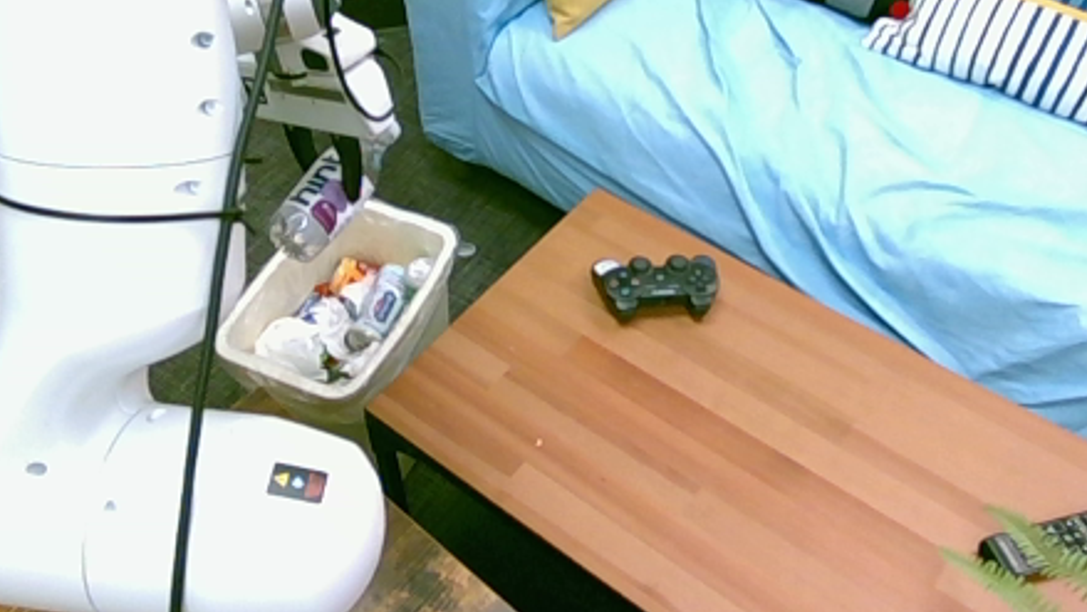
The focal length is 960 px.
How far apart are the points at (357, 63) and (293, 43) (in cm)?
9.5
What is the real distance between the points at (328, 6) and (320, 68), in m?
0.105
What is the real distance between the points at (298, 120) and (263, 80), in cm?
5.7
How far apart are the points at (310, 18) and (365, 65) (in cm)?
12.9
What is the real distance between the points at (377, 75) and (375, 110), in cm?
3.6
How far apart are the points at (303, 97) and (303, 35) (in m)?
0.158
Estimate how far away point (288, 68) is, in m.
0.976
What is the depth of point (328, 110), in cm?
101.4
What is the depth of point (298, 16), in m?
0.857
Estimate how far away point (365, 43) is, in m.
0.976
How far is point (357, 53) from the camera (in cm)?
96.4
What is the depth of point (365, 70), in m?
0.981
